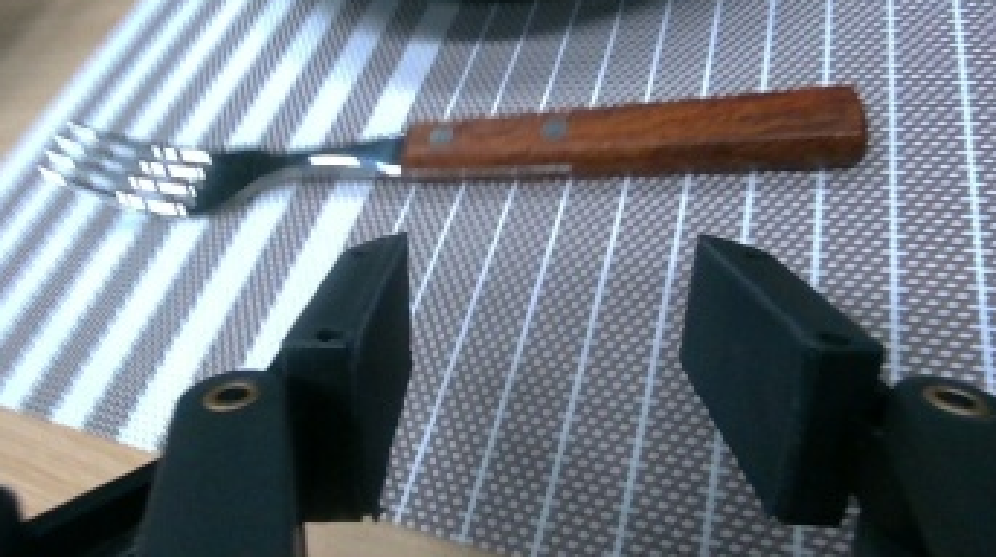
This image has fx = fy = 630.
the brown wooden handle size along longest axis ... 9.8 cm
the brown wooden handle physical width ... 1.4 cm
